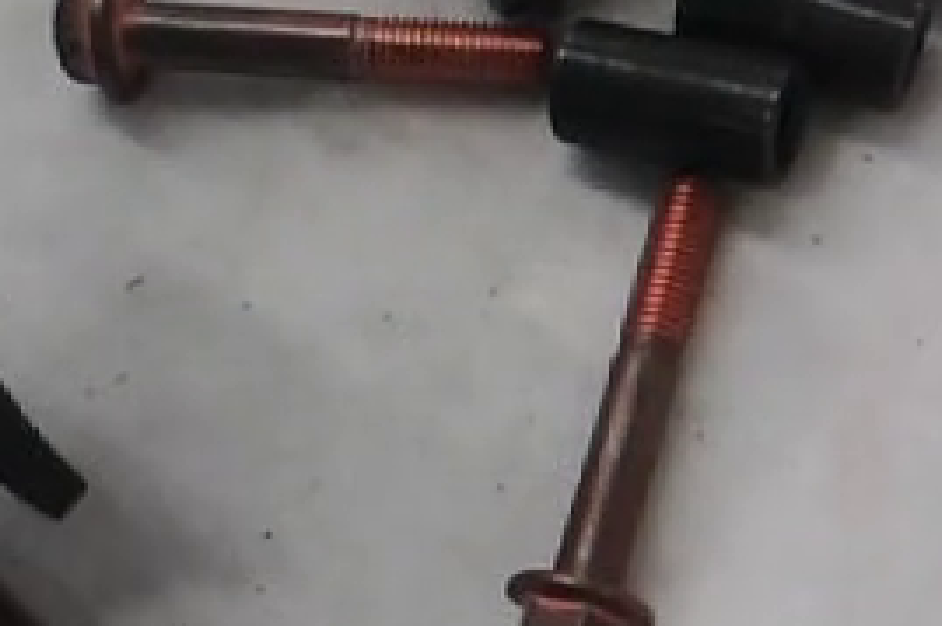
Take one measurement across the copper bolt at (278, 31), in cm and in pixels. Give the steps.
Physical size ≈ 7.2 cm
Edges: (54, 31), (541, 31)
Size in the image = 541 - 54 = 487 px
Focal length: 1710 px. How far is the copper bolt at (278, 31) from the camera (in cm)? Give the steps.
Depth = focal length · physical size / size in the image = 1710 · 7.2 / 487 = 25.3 cm
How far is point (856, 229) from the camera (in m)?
0.24
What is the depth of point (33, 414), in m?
0.26
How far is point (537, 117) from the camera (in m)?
0.26
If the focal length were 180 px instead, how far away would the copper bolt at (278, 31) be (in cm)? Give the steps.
Depth = focal length · physical size / size in the image = 180 · 7.2 / 487 = 2.7 cm
